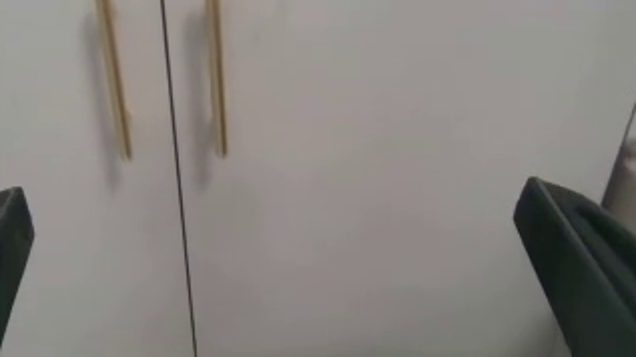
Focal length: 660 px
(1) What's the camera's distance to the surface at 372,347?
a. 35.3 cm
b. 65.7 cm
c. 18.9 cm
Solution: b. 65.7 cm
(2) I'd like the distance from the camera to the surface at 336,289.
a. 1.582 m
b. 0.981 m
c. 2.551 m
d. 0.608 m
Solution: d. 0.608 m
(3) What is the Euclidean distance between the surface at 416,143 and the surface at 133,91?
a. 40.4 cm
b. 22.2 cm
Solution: b. 22.2 cm
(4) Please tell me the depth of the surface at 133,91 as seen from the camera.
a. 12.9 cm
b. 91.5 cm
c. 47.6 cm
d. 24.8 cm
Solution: c. 47.6 cm
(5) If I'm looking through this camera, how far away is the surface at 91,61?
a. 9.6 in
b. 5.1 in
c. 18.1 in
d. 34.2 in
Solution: c. 18.1 in
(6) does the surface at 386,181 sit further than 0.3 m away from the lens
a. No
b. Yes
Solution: b. Yes
